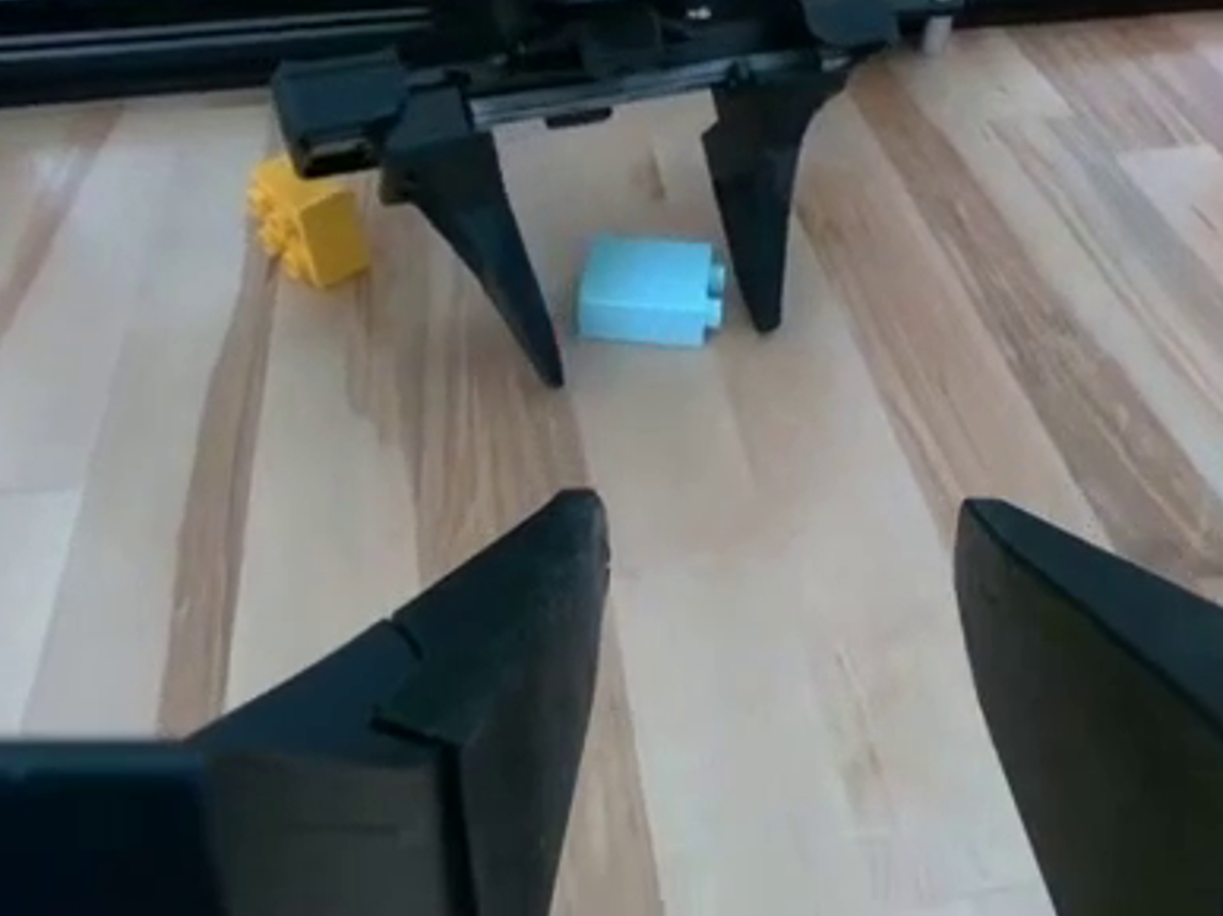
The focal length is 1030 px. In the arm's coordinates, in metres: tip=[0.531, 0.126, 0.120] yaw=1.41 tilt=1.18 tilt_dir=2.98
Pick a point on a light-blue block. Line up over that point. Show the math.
Light-blue block: pixel (655, 279)
Spot straight below the gripper: below the picture
Offset right in the picture ≈ -0.021 m
Offset up in the picture ≈ 0.182 m
Picture right, in the arm's axes = (cos(yaw), sin(yaw)) = (cos(1.41), sin(1.41)) = (0.160, 0.987)
Picture up, in the arm's axes = (-sin(yaw), cos(yaw)) = (-0.987, 0.160)
Move = offset right × picture right + offset up × picture up = -0.021 × (0.160, 0.987) + 0.182 × (-0.987, 0.160) = (-0.183, 0.008) m
New position = tip + move = (0.531, 0.126) + (-0.183, 0.008) = (0.348, 0.134) m
Distance to move = √((-0.183)² + 0.008²) = 0.183 m
Lined up before the move (within 0.02 m)? 0.183 ≥ 0.02, so no
